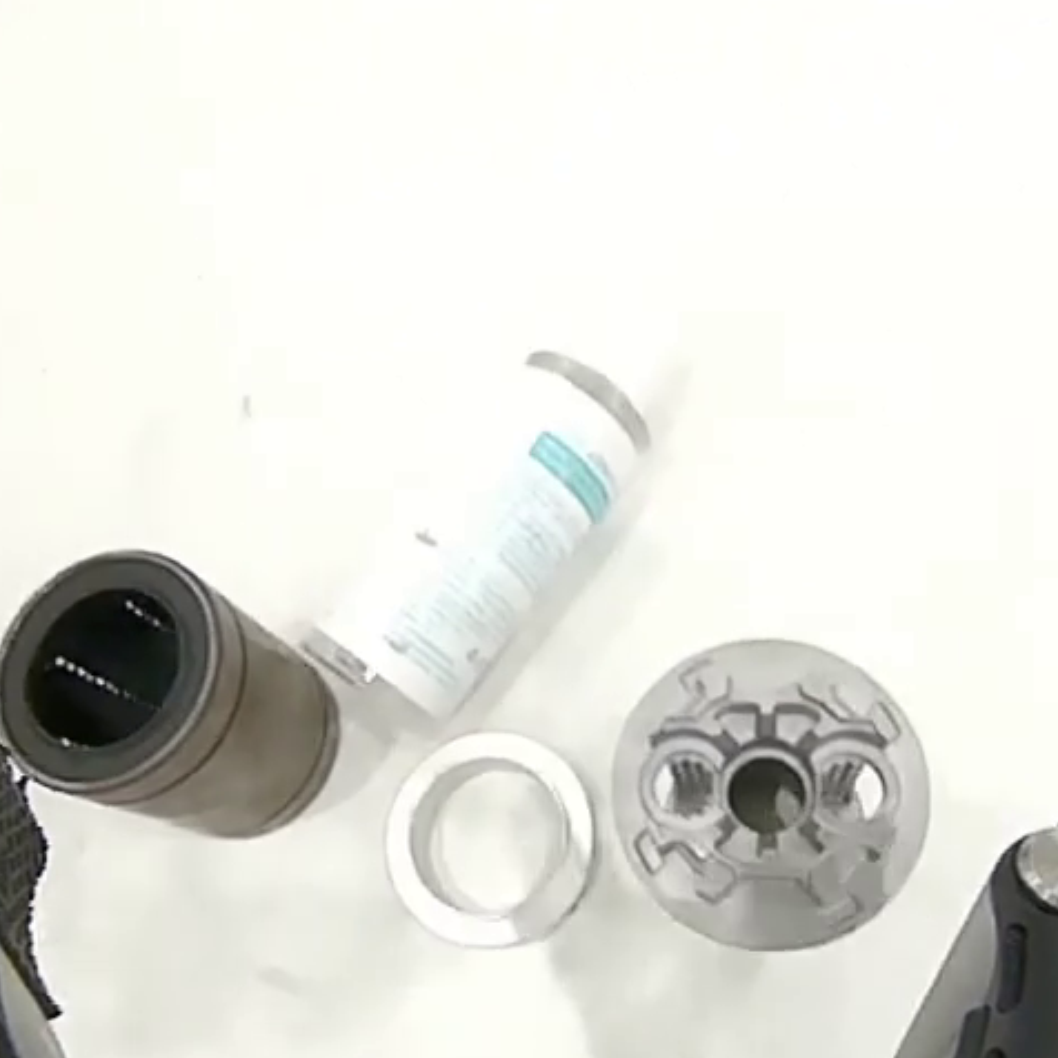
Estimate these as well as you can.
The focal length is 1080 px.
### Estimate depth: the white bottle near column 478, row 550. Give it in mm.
247 millimeters

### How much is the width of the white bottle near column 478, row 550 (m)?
0.03 meters

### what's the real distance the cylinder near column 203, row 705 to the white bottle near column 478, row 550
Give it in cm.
7 centimeters

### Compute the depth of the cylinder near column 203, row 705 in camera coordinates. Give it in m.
0.21 meters

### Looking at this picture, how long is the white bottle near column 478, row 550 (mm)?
91 millimeters

